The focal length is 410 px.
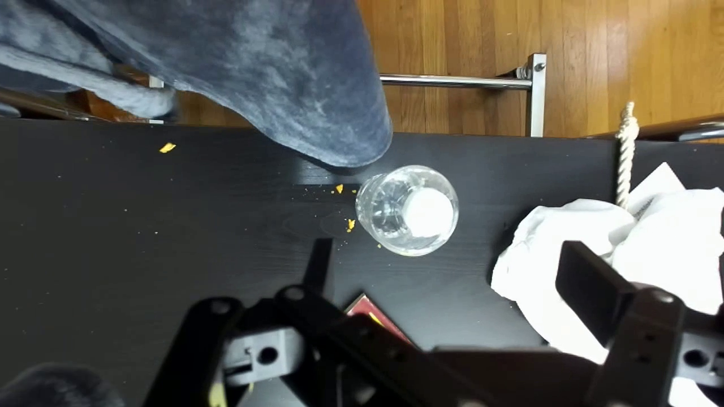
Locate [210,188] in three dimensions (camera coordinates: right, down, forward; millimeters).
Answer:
(-162, -17, 436)

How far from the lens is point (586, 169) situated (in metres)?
0.472

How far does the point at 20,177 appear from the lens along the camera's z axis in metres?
0.417

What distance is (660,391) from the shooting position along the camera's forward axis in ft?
0.237

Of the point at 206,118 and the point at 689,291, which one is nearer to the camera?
the point at 689,291

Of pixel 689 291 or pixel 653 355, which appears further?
pixel 689 291

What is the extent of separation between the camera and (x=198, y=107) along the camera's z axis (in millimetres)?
843

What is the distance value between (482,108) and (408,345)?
91.4cm

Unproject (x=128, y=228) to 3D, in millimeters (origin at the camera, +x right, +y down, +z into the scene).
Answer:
(-245, 24, 430)

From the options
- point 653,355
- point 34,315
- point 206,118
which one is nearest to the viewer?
point 653,355

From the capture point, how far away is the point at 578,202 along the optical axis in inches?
18.16

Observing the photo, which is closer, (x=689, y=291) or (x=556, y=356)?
(x=556, y=356)

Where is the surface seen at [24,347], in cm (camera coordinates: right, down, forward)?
(-35.0, 14.7, 42.7)

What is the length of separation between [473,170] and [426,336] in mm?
194

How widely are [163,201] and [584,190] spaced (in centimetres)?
46.1

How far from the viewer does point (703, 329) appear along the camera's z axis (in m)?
0.111

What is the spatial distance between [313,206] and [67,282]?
10.35 inches

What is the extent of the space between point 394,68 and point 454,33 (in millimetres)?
158

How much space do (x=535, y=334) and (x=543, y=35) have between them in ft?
2.433

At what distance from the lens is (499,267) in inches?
17.88

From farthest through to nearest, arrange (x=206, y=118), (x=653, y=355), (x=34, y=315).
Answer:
(x=206, y=118) → (x=34, y=315) → (x=653, y=355)

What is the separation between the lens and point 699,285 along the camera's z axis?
442 millimetres

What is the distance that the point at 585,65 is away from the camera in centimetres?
96.1
